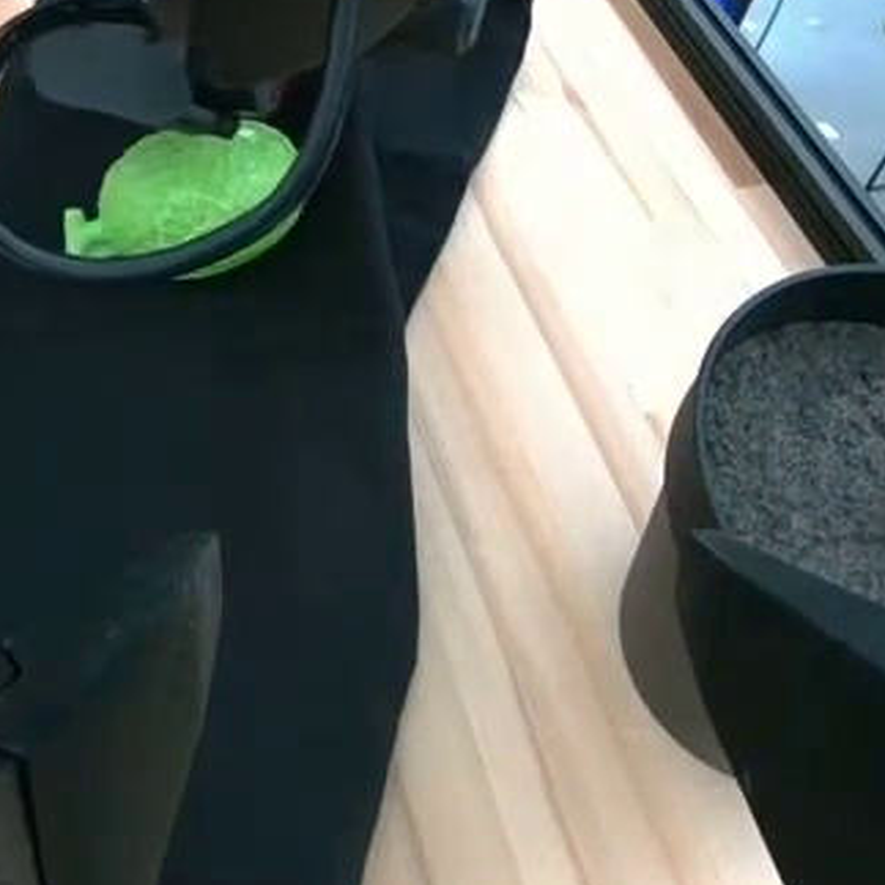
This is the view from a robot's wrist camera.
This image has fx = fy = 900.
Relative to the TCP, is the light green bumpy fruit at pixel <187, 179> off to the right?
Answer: no
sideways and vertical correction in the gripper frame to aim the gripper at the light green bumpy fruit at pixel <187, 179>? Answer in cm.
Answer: The gripper should go 7 centimeters left and 3 centimeters up.
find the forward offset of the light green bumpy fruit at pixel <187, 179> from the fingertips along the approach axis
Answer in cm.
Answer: Close to 19 centimeters.
